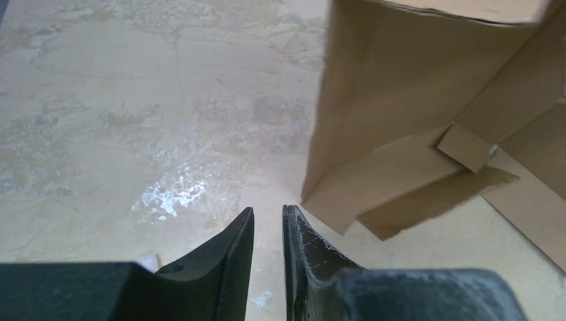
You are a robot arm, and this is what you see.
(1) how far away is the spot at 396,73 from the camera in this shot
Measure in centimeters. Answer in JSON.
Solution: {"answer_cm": 21.6}
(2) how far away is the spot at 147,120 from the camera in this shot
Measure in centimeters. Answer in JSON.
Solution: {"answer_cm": 34.6}
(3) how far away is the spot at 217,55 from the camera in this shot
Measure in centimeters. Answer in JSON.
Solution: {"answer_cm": 39.0}
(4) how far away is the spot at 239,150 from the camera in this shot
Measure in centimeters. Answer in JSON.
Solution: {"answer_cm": 34.6}
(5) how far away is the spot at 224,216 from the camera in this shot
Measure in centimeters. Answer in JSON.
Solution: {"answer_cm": 31.7}
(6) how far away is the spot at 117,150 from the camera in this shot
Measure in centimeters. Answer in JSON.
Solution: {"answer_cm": 33.0}
